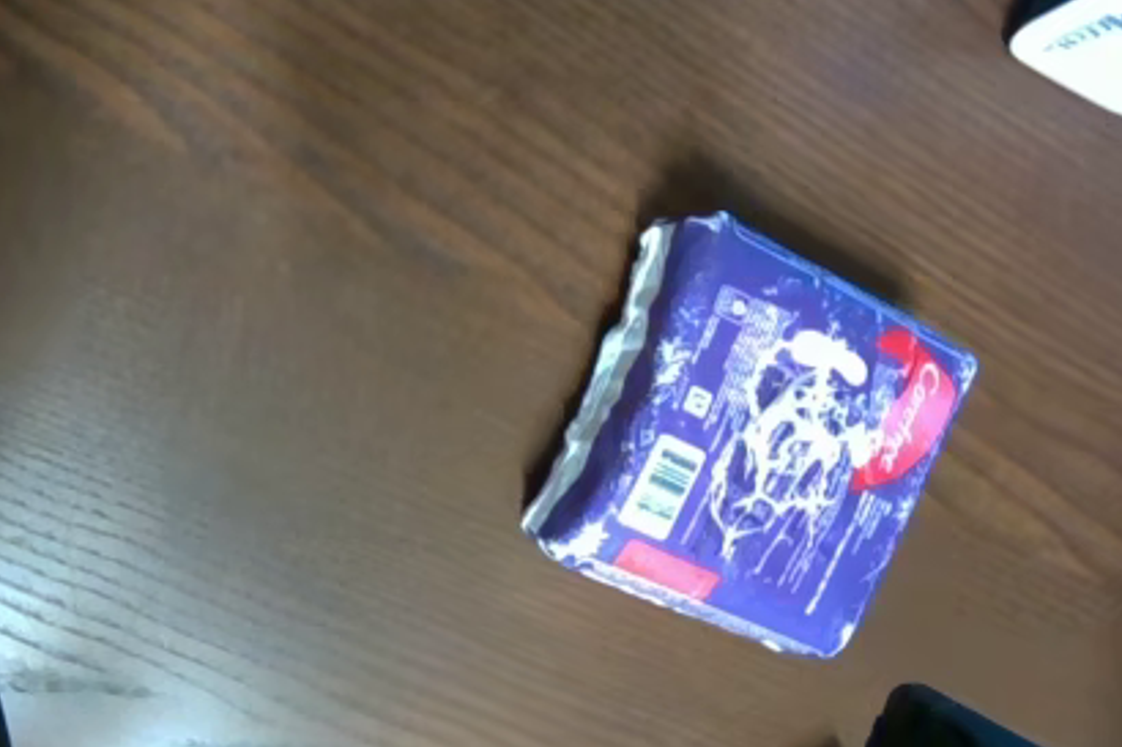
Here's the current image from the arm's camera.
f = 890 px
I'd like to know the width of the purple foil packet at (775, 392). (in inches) Roughly 4.9 inches.
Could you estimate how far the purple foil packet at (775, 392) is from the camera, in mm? Roughly 300 millimeters.
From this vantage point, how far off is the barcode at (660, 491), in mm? Roughly 296 millimeters.
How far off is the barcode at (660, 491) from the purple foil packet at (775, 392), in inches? Roughly 2.0 inches.
